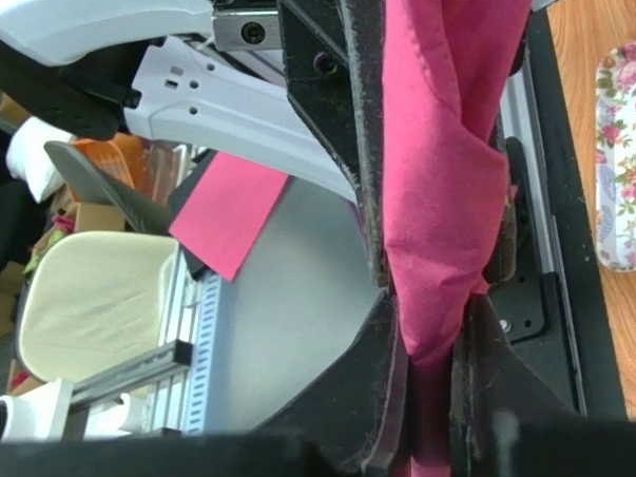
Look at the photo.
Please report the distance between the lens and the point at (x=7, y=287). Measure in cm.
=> 377.7 cm
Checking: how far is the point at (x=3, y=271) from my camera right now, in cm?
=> 370.4 cm
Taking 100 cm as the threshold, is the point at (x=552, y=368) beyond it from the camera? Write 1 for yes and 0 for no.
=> 0
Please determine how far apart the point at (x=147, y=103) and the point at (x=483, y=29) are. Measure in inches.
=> 16.0 in
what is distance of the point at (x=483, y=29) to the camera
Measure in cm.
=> 10.1 cm
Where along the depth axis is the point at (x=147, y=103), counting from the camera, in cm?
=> 47.9 cm
